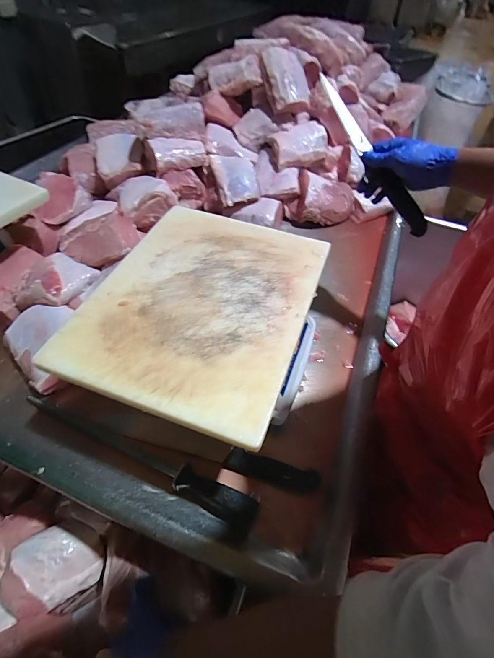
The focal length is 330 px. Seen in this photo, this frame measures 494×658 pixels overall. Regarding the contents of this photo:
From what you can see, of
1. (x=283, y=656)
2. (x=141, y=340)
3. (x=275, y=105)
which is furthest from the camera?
(x=275, y=105)

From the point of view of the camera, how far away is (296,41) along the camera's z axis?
3.229 feet

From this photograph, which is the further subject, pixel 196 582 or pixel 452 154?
pixel 196 582

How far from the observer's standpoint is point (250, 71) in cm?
87.0

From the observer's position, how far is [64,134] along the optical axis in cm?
181.6

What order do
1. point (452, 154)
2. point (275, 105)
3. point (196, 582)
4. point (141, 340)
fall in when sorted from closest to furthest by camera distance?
point (141, 340) < point (452, 154) < point (196, 582) < point (275, 105)

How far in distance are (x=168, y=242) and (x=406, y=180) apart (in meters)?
0.403

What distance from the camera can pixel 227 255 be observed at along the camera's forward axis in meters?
0.544

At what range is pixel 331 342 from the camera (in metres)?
0.673

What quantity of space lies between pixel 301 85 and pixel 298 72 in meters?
0.029

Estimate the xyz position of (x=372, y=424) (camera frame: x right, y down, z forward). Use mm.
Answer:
(193, 148, 508)

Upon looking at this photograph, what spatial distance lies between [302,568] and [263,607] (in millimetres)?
77

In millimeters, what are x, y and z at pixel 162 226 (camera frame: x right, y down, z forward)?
(-150, -180, 581)

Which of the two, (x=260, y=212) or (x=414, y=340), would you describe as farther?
(x=260, y=212)

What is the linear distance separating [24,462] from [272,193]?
79.9 centimetres

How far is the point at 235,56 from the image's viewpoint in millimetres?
881

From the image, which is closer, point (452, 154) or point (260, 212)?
point (452, 154)

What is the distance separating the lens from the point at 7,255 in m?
0.714

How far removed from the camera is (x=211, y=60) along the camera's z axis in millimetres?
972

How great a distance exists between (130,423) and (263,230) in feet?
1.320

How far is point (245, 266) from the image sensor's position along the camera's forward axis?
20.73 inches

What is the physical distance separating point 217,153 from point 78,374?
2.371 feet

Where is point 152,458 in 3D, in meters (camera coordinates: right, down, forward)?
(-0.144, 0.199, 0.503)
